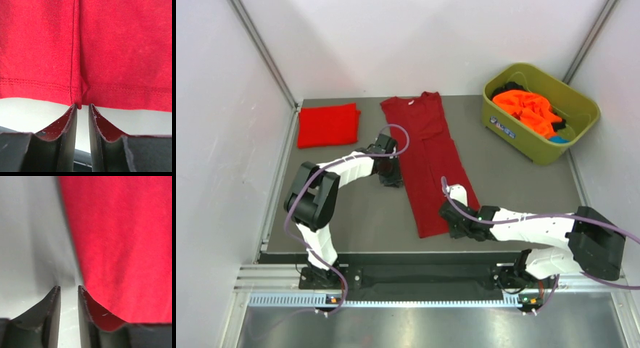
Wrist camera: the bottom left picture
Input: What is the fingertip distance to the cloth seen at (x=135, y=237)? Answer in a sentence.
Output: It's 7.2 centimetres.
